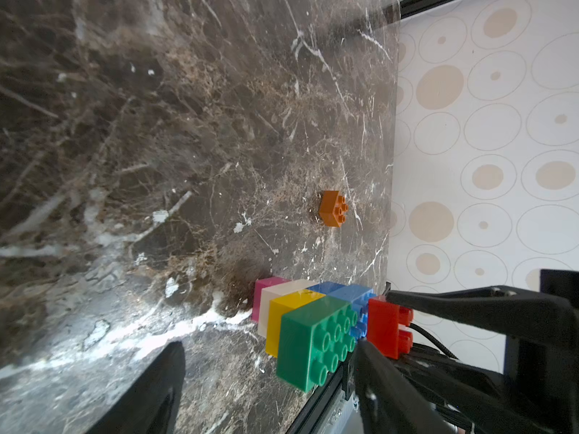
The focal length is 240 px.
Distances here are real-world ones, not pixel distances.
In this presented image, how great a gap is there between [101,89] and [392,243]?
775 millimetres

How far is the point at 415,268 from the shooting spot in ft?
2.409

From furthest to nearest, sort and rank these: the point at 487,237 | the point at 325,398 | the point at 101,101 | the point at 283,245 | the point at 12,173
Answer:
the point at 487,237 > the point at 325,398 > the point at 283,245 > the point at 101,101 > the point at 12,173

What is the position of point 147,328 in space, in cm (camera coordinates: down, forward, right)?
(5.6, 12.5, -7.7)

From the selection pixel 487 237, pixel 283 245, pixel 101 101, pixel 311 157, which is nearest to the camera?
pixel 101 101

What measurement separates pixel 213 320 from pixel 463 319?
0.152m

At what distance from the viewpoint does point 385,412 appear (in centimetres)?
7.5

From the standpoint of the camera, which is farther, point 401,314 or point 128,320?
point 401,314

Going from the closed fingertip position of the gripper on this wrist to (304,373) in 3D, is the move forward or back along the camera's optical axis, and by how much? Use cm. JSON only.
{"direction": "forward", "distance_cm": 2.8}

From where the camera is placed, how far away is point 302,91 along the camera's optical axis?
25.3 centimetres

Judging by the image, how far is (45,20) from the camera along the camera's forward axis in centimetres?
8.4

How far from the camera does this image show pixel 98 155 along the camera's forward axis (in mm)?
102

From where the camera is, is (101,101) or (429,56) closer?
(101,101)

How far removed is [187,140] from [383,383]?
142 mm

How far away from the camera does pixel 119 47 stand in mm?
107

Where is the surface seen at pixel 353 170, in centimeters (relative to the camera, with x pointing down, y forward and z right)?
(-7.0, 40.7, 10.2)

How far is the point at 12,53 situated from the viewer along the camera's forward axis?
0.254ft

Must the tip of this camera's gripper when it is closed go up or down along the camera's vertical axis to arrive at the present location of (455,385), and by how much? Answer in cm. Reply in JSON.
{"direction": "down", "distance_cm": 3.7}

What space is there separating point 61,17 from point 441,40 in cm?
84.0

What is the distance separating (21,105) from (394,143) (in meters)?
0.786

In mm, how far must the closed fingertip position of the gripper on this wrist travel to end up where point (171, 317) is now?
75

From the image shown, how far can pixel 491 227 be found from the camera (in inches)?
25.48

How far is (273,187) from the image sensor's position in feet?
0.716

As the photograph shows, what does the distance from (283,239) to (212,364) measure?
0.373 ft

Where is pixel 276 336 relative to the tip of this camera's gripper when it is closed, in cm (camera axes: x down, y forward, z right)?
(1.6, 4.9, 0.0)

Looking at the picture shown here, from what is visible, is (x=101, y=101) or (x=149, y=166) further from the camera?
(x=149, y=166)

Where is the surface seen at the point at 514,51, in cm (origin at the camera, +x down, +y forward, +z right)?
(-35.7, 60.5, 51.2)
